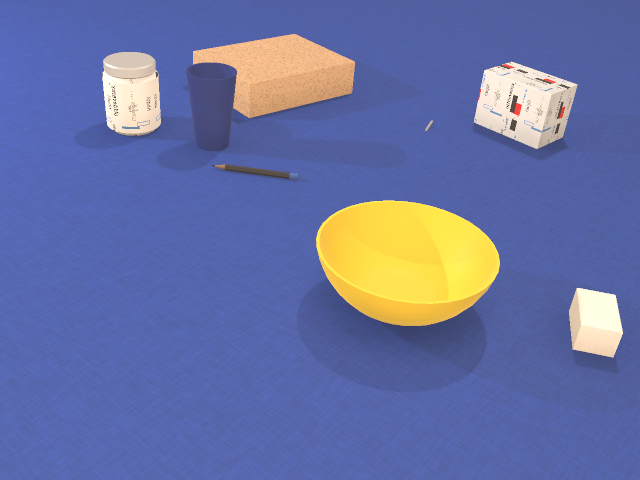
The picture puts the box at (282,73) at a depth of 106 cm.
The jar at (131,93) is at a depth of 93 cm.
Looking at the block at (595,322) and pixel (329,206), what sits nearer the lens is the block at (595,322).
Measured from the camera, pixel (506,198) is 90 cm away.
